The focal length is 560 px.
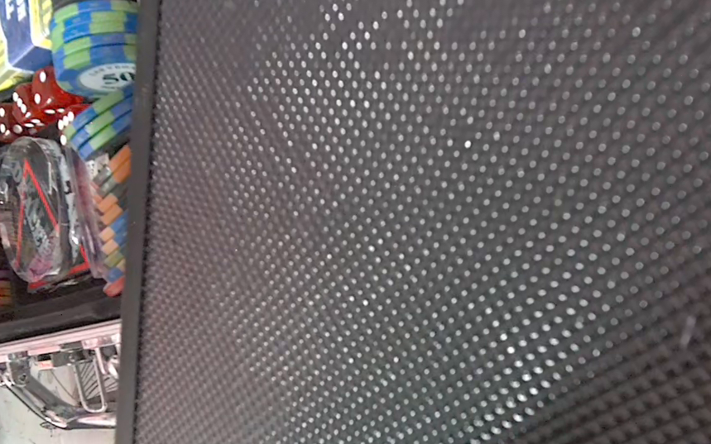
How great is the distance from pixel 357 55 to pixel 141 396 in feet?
0.318

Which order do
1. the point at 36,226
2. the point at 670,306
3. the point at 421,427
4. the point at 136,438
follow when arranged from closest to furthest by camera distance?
1. the point at 670,306
2. the point at 421,427
3. the point at 136,438
4. the point at 36,226

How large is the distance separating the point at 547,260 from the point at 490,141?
19 mm

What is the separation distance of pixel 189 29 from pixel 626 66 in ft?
0.311

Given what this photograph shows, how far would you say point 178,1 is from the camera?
0.134m

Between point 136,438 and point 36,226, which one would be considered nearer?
point 136,438

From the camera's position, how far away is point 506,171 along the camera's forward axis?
0.083 metres

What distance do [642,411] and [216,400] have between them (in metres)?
0.088

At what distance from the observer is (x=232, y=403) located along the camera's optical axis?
0.120 meters

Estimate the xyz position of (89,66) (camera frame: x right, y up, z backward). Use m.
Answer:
(-0.090, 0.048, -0.199)

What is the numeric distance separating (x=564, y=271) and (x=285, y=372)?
0.059 metres

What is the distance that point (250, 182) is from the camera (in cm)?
11.7

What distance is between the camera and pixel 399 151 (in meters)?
0.094

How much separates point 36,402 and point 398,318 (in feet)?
0.859

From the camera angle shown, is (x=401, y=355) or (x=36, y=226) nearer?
(x=401, y=355)

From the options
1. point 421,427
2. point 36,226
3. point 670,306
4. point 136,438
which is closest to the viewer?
point 670,306

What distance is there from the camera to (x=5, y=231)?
0.893 ft

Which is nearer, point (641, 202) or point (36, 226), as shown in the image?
point (641, 202)

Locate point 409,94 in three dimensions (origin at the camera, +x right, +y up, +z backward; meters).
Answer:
(0.009, 0.019, -0.093)

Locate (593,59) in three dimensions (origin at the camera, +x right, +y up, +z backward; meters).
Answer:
(0.032, 0.020, -0.075)

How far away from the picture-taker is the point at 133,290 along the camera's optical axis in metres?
0.142

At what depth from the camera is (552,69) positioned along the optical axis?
3.07 inches

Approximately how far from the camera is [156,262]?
5.43 inches
